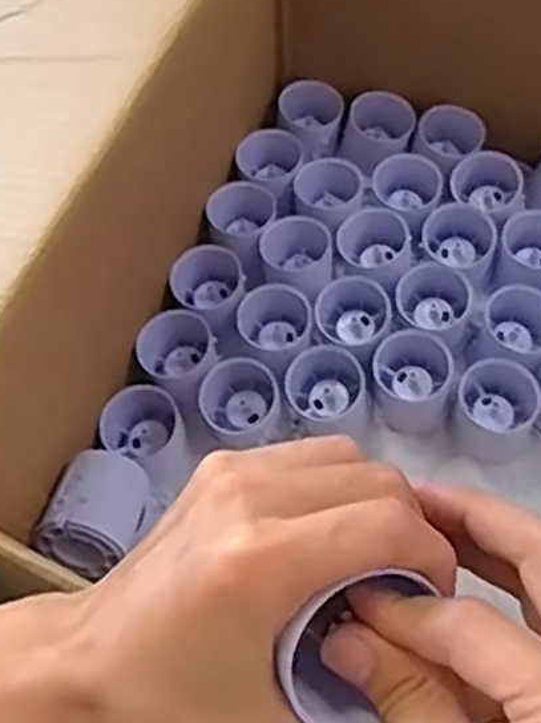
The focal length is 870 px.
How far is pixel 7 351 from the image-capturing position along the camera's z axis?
1.361ft

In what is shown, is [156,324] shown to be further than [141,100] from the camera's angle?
Yes

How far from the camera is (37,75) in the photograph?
502 mm

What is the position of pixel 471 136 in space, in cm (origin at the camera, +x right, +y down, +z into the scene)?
(15.6, -17.5, 66.1)

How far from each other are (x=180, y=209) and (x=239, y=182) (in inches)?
2.86

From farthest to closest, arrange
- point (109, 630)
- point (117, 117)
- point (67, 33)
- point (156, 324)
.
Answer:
1. point (156, 324)
2. point (67, 33)
3. point (117, 117)
4. point (109, 630)

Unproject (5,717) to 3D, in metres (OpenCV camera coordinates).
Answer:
(-0.076, 0.101, 0.269)

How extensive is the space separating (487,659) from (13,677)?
0.136m

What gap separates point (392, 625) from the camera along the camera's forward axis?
0.852 feet

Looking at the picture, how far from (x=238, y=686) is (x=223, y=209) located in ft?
1.478

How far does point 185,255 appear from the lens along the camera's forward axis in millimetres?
623

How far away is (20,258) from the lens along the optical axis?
41.2 cm

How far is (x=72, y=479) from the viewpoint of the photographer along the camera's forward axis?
0.521 metres

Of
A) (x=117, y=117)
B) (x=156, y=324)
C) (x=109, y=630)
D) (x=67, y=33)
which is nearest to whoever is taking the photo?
(x=109, y=630)

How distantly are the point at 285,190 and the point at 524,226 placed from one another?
182mm

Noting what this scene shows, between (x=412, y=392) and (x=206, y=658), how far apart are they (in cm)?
37.4

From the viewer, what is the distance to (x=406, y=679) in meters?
0.261

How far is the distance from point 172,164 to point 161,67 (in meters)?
0.091

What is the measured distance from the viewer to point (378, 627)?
0.262 m

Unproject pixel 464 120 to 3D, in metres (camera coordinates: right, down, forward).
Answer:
(0.151, -0.188, 0.658)

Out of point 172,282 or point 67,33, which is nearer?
point 67,33

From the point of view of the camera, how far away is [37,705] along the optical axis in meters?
0.269

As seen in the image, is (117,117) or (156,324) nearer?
(117,117)
